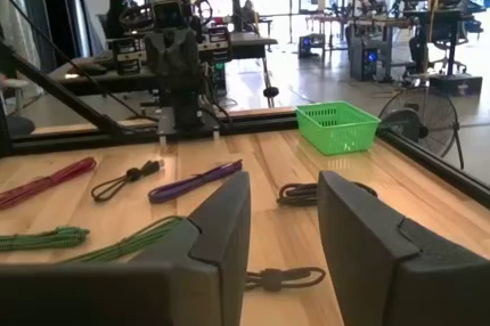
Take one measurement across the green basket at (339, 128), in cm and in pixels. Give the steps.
Real size ≈ 15.1 cm
Edges: (300, 132), (380, 122)
Size in the image = √((380 − 300)² + (132 − 122)²) = 81 px
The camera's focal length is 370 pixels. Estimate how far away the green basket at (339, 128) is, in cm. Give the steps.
Distance from the camera = focal length × real size ÷ size in the image = 370 × 15.1 ÷ 81 = 69.0 cm
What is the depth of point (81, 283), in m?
0.04
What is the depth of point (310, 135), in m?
0.71
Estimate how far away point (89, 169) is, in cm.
62.7
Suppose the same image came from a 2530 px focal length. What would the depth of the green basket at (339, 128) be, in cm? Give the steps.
Distance from the camera = focal length × real size ÷ size in the image = 2530 × 15.1 ÷ 81 = 471.6 cm
